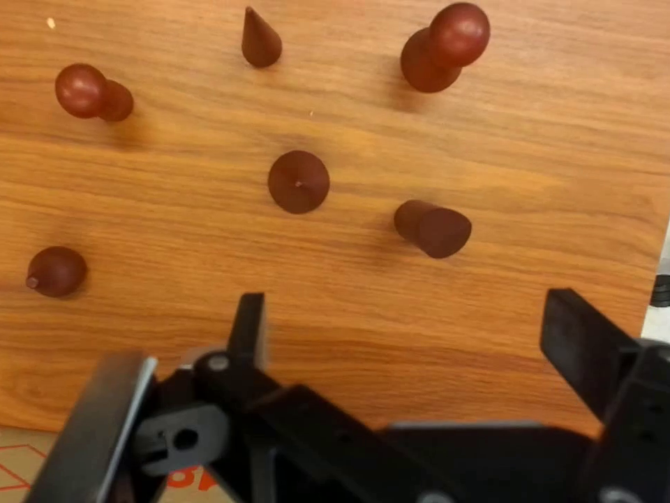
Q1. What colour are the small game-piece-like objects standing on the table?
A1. They are dark reddish-brown.

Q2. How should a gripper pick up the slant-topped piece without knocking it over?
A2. Lower the open fingers around its sides and close them gently before lifting straight up.

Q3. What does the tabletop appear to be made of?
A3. It appears to be wood or a wood-grain laminate.

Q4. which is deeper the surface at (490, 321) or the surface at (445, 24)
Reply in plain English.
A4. The surface at (490, 321) is the farther one.

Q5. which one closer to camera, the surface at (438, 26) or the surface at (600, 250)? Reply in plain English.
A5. Should be the surface at (438, 26).

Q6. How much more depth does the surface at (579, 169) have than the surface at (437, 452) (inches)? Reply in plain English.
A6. Something like 10 inches.

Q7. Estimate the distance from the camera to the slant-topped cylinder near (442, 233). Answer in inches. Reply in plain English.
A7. It's about 11 inches away.

